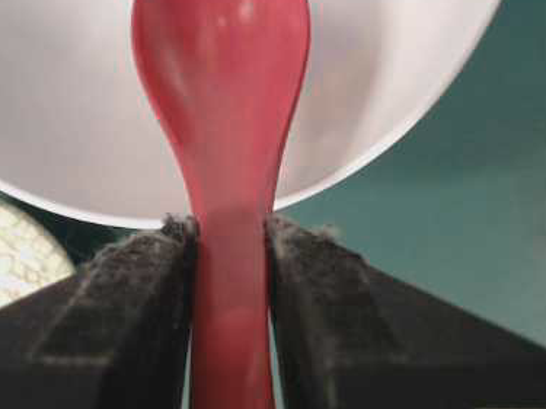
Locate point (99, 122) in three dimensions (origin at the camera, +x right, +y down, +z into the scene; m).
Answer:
(-0.039, -0.018, 0.212)

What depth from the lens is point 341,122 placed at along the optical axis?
201 mm

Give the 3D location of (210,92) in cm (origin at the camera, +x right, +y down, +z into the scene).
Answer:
(-1.2, -2.1, 17.4)

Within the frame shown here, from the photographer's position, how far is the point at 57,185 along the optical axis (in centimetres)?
19.4

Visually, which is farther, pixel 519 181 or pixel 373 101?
pixel 519 181

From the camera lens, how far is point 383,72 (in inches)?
7.94

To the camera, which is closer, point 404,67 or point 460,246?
point 404,67

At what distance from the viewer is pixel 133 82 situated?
0.725 ft

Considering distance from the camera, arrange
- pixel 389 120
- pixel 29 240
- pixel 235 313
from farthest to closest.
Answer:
pixel 29 240, pixel 389 120, pixel 235 313

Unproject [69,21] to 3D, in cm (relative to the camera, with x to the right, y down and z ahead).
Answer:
(-4.8, -4.3, 22.2)

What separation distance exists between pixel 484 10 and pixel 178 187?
72mm

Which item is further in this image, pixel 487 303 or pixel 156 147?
pixel 487 303

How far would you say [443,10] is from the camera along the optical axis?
0.624 ft

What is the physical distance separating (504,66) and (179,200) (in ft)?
0.317

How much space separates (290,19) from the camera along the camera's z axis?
179 millimetres

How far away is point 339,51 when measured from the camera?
0.215 m

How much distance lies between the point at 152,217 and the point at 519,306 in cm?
12.0

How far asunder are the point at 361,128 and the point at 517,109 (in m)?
0.069

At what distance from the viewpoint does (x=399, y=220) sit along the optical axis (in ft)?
0.851

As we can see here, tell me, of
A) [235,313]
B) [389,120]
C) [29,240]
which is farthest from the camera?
[29,240]

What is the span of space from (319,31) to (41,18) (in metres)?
0.065

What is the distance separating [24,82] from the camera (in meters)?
0.209

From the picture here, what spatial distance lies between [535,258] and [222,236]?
12.7 centimetres
